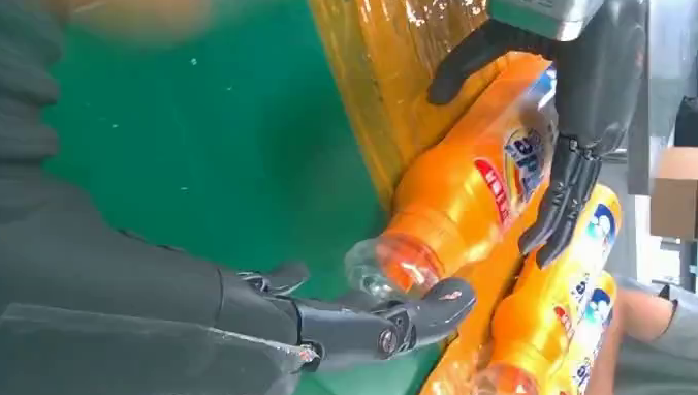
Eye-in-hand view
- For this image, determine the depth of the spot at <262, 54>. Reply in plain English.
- The camera is 8.8 inches from the spot at <262, 54>.
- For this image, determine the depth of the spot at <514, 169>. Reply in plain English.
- The camera is 11.9 inches from the spot at <514, 169>.
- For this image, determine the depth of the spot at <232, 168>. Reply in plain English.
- The camera is 8.7 inches from the spot at <232, 168>.
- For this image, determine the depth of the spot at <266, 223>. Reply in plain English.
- The camera is 9.5 inches from the spot at <266, 223>.
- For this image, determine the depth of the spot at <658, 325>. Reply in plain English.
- The camera is 27.4 inches from the spot at <658, 325>.
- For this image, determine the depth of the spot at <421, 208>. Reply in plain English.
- The camera is 10.8 inches from the spot at <421, 208>.
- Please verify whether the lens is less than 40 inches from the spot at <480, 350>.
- yes
